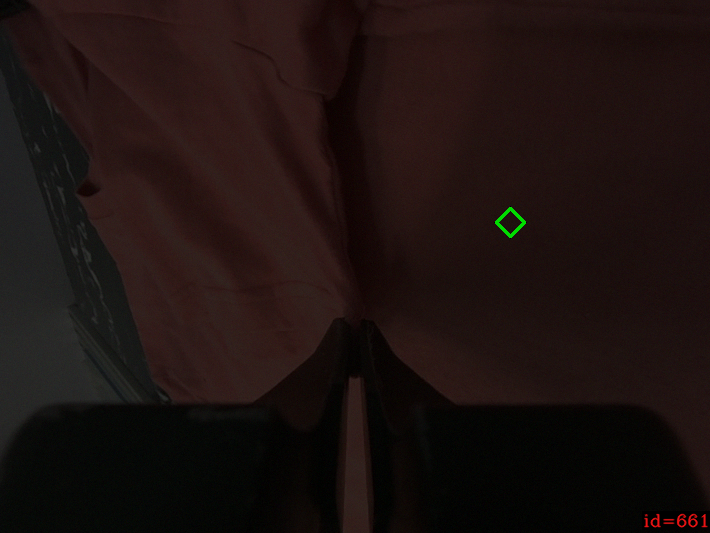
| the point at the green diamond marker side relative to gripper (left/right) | right |
